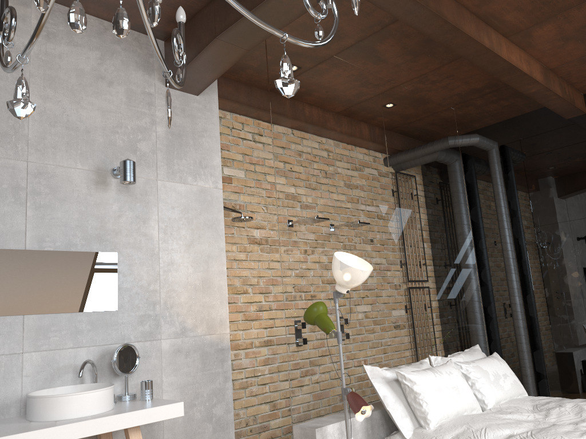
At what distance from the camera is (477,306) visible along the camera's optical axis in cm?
528

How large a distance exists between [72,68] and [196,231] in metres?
1.39

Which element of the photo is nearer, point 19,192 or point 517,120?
point 19,192

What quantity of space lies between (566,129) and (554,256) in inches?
56.6

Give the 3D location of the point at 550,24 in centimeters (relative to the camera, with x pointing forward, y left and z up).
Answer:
(412, -209, 159)

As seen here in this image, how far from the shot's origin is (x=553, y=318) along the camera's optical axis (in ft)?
18.6

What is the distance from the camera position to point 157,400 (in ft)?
9.81

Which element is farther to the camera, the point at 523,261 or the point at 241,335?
the point at 523,261

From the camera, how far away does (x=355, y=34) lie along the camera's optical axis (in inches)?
159

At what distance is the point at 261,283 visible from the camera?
4.71m

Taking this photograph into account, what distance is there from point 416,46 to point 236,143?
182 centimetres

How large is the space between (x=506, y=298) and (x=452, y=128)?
2138mm

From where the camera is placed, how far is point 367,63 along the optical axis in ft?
14.9

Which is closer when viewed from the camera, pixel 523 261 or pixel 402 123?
pixel 402 123

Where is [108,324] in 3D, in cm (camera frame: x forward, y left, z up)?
(323, 117, -67)

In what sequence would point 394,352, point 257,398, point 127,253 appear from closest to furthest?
1. point 127,253
2. point 394,352
3. point 257,398

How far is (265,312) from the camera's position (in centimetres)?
469

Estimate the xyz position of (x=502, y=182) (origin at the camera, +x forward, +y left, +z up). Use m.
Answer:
(6.01, -2.48, 0.44)

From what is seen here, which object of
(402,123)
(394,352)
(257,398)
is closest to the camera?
(394,352)

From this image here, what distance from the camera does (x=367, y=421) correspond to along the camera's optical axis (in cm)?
349

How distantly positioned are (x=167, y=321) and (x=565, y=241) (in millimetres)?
4461

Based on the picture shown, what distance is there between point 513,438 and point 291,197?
207 centimetres

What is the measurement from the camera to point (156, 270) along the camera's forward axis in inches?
139
